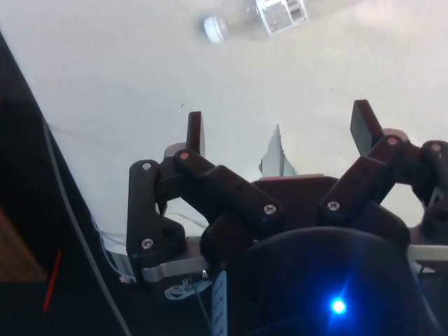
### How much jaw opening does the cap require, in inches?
1.0

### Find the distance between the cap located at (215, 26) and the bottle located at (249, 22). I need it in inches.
2.6

